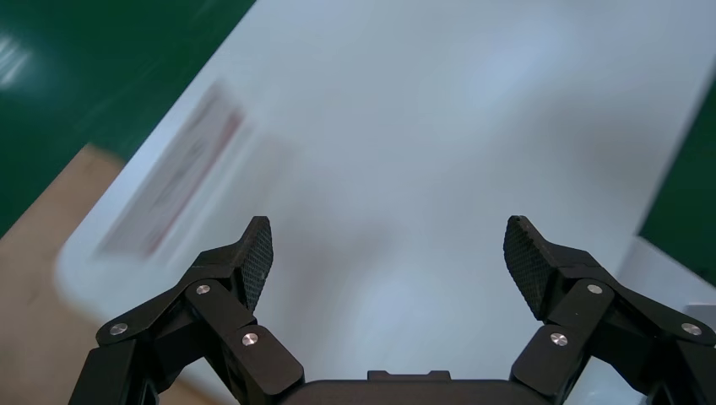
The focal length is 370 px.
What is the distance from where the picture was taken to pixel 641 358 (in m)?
0.096

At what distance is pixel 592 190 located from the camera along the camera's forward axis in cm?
44.8

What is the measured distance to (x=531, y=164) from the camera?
436 millimetres

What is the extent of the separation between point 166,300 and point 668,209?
581 mm

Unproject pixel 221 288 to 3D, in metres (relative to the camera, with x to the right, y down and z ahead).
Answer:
(-0.039, 0.023, 0.105)

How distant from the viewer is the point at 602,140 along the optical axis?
1.505 feet

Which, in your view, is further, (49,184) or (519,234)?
(49,184)

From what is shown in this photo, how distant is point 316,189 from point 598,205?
1.130 feet

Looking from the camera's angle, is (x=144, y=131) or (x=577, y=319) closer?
(x=577, y=319)

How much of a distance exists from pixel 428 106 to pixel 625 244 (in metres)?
0.298

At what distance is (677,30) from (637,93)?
0.118 meters

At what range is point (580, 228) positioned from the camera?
440mm

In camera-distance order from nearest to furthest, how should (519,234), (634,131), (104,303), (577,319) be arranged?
1. (577,319)
2. (519,234)
3. (104,303)
4. (634,131)

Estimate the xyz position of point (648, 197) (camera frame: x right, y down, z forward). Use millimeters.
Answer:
(367, -13, 462)

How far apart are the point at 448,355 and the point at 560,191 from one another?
23.5 centimetres

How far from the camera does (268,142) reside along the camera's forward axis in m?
0.382

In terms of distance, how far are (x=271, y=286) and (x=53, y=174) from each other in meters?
0.237

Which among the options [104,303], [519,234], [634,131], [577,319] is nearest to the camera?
[577,319]

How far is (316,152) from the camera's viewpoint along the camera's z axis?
1.280 feet

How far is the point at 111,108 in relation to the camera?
37.1cm

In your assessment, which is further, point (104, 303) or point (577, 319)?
point (104, 303)

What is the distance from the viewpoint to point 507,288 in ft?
1.354

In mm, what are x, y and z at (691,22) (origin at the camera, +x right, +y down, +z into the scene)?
(458, -255, 504)
